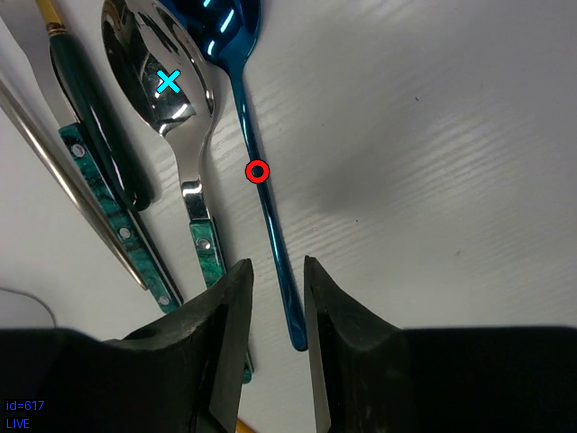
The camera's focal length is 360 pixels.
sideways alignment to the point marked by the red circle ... Left: 1.0 cm
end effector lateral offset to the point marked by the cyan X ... Left: 4.2 cm
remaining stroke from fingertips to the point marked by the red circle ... 4.2 cm
